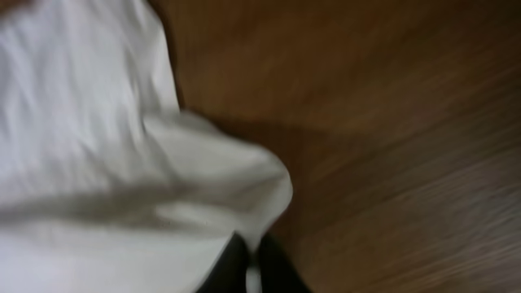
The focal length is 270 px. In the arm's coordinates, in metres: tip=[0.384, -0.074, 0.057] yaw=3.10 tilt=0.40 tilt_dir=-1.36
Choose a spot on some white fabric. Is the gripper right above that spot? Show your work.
White fabric: pixel (133, 188)
Spot straight below the gripper: (269, 199)
Gap right in the image ≈ -0.084 m
Gap up in the image ≈ 0.005 m
Image right, in the arm's axes = (cos(yaw), sin(yaw)) = (cos(3.10), sin(3.10)) = (-0.999, 0.042)
Image up, in the arm's axes = (-sin(yaw), cos(yaw)) = (-0.042, -0.999)
Move = gap right × image right + gap up × image up = -0.084 × (-0.999, 0.042) + 0.005 × (-0.042, -0.999) = (0.084, -0.009) m
Goal = tip + move = (0.384, -0.074) + (0.084, -0.009) = (0.468, -0.083) m
Distance to move = √(0.084² + (-0.009)²) = 0.084 m
Lined up (within 0.02 m)? 0.084 ≥ 0.02, so no
